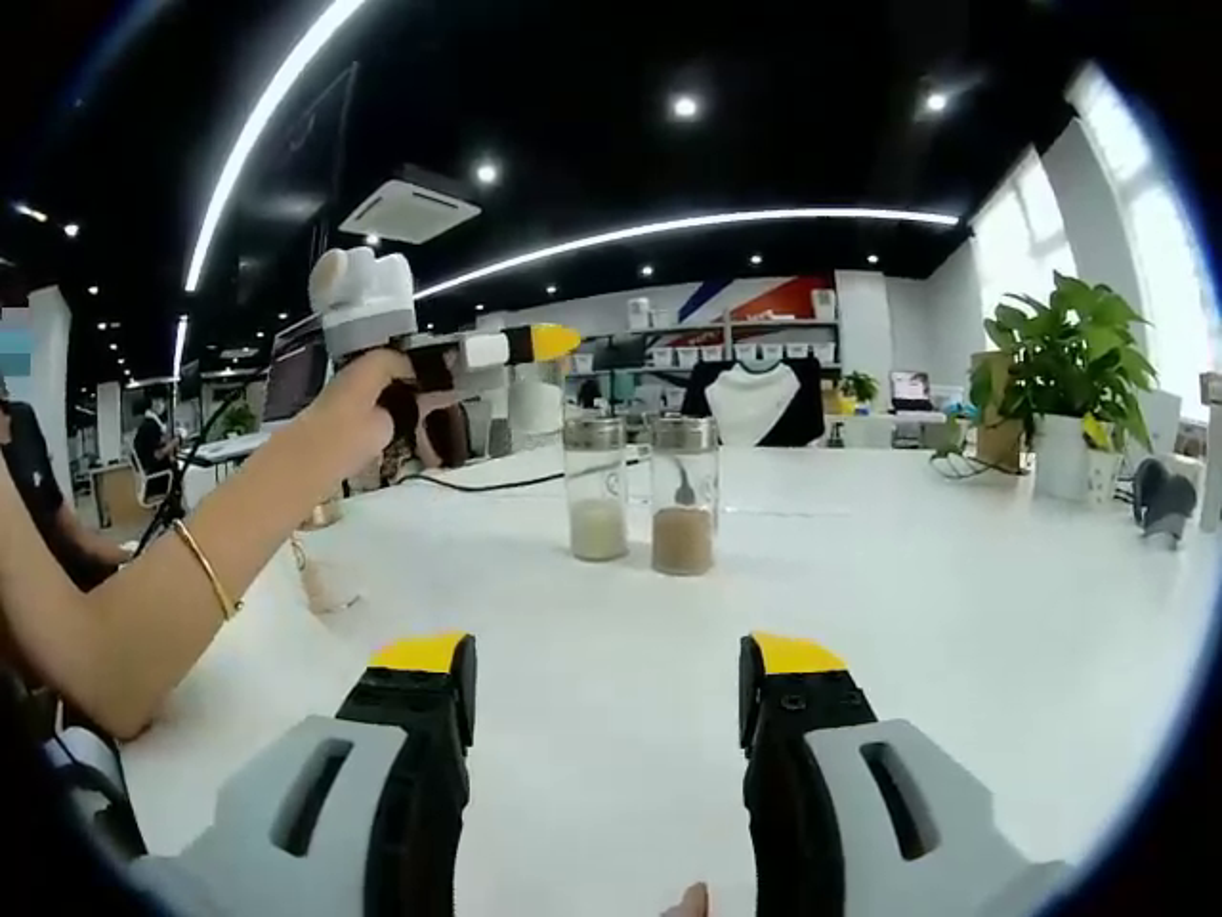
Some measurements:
Slicing the image top to bottom at a point between the green plant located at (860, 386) and the seasoning bottle located at (596, 482), would the green plant be in the left or right half?
right
After turning the image 90 degrees counterclockwise, is the metal lid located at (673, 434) below or above the green plant?
below
